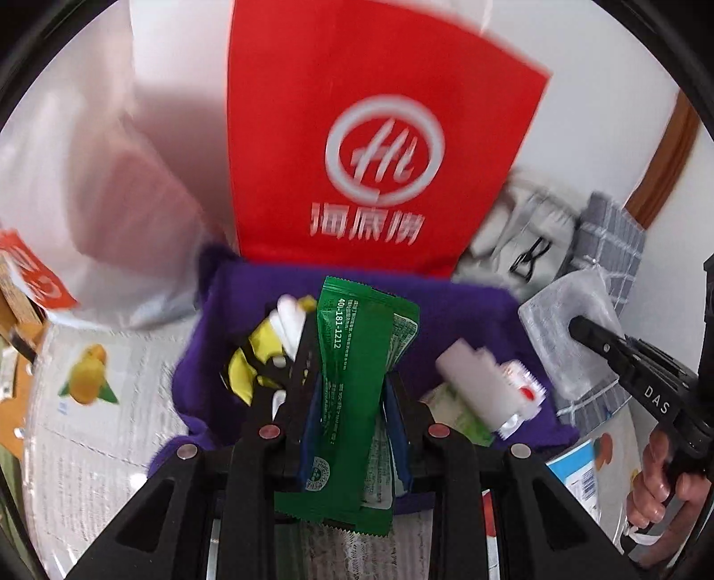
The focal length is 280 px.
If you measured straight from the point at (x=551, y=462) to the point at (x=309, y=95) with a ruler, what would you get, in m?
0.330 meters

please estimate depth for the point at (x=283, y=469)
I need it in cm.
6.7 centimeters

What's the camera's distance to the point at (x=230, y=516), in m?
0.045 meters

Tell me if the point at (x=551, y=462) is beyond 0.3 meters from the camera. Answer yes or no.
no

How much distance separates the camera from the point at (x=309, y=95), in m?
0.131 meters

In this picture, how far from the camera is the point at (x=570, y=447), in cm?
18.2 centimeters

